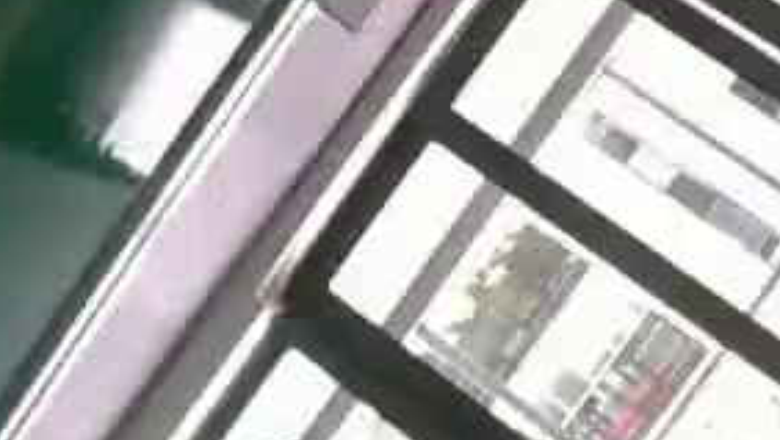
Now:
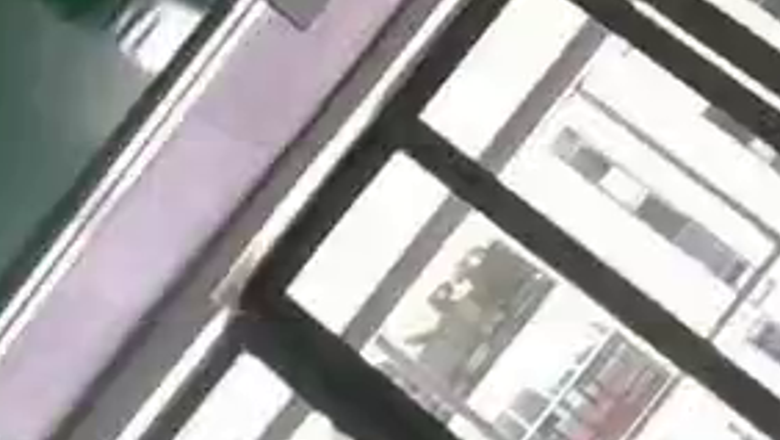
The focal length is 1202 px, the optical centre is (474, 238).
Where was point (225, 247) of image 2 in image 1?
[266, 246]
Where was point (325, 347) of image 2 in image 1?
[366, 339]
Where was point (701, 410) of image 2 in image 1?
[743, 385]
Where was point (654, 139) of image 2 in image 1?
[682, 116]
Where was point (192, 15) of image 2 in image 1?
[237, 19]
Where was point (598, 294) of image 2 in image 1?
[634, 274]
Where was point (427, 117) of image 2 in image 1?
[458, 106]
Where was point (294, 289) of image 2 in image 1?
[335, 283]
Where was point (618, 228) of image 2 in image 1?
[650, 207]
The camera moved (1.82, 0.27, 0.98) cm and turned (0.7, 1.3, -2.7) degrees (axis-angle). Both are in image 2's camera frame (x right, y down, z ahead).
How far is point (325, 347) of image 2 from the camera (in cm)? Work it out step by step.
Same point in image 1: (366, 339)
Lens distortion: small
Corrected for the turn = (366, 339) rotated by (-0.7, -1.3, 2.7) degrees = (333, 348)
Parallax in x = 333 - 325 = 8 px, too small to triangulate
Depth ~ 254.5 cm
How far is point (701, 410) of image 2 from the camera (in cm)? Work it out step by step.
Same point in image 1: (743, 385)
Lens distortion: small
Corrected for the turn = (743, 385) rotated by (-0.7, -1.3, 2.7) degrees = (707, 411)
Parallax in x = 707 - 701 = 6 px, too small to triangulate
Depth ~ 237.3 cm
